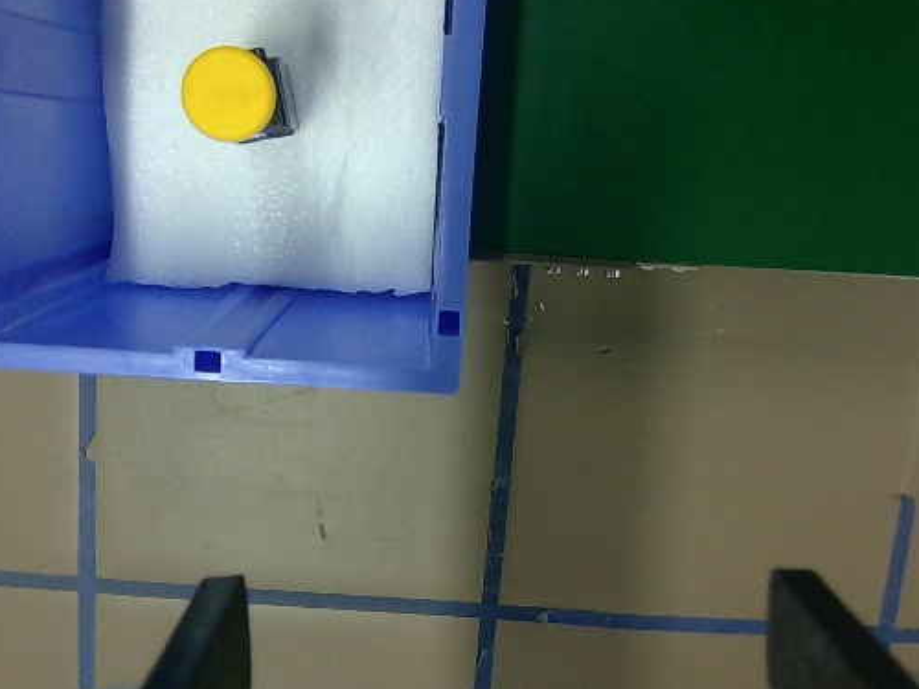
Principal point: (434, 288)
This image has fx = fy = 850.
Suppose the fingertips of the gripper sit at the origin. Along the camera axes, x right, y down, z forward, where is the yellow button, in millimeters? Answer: (-96, -139, 186)
